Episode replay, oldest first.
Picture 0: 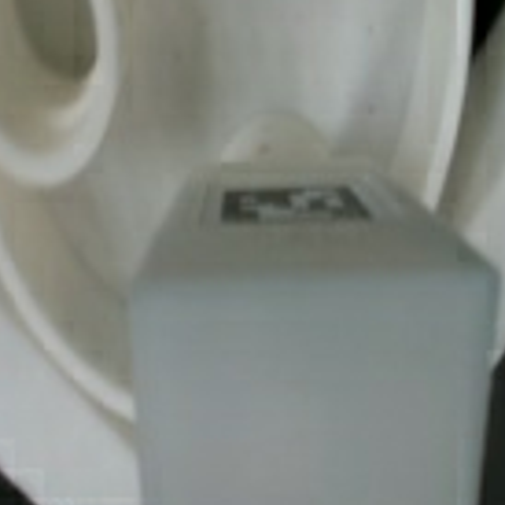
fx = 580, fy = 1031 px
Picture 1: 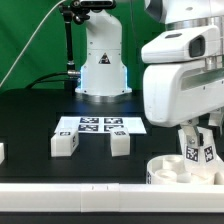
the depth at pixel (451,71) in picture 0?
Roughly 114 millimetres.
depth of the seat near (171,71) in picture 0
Roughly 131 millimetres.
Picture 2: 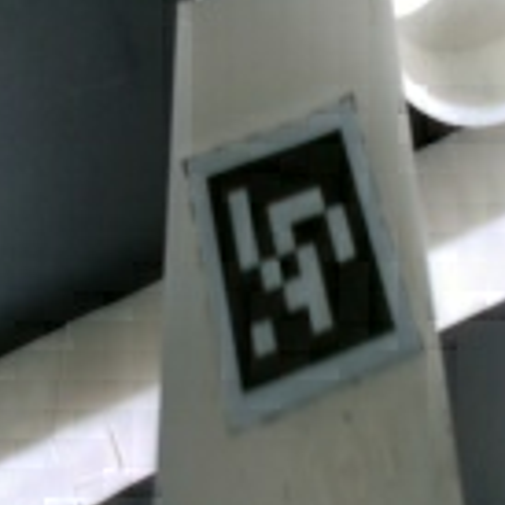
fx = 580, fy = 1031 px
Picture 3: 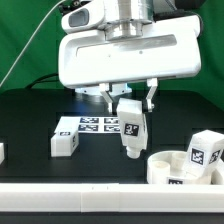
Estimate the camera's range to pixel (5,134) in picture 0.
Roughly 119 millimetres.
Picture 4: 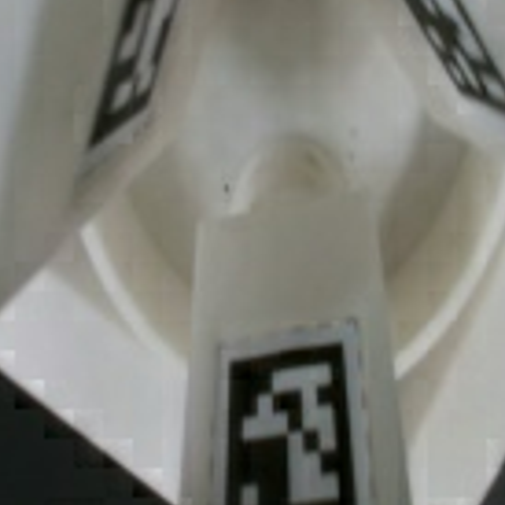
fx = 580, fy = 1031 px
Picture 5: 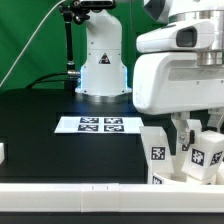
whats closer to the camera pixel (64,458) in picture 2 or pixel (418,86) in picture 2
Pixel (418,86) in picture 2.
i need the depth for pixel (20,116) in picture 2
Roughly 176 millimetres.
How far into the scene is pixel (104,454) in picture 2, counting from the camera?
Roughly 185 millimetres.
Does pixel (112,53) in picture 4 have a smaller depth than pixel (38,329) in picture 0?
Yes.
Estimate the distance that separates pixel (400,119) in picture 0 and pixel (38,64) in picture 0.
Roughly 82 millimetres.
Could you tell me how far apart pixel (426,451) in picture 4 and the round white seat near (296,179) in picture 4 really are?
Roughly 47 millimetres.
